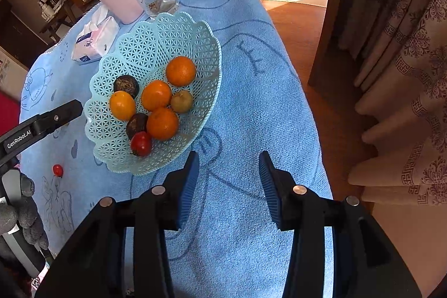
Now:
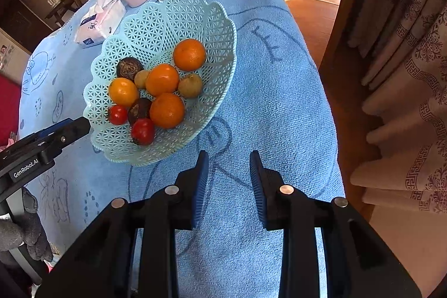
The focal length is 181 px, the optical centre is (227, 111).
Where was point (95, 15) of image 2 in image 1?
[90, 33]
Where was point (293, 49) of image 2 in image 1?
[275, 61]
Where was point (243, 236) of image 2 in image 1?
[238, 235]
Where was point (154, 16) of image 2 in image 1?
[147, 34]
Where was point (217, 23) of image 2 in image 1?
[204, 40]
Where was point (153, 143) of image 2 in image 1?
[151, 154]
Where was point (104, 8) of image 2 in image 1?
[99, 26]
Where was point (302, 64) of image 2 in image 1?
[284, 75]
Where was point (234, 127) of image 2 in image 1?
[224, 136]
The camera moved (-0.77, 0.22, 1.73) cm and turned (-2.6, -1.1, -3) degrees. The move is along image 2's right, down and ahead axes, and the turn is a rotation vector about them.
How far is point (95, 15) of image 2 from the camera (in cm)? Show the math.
In image 1: (90, 33)
Lens distortion: too large to triangulate
Estimated depth ~ 26.1 cm
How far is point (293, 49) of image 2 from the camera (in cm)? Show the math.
In image 1: (275, 61)
Lens distortion: too large to triangulate
Estimated depth ~ 16.8 cm
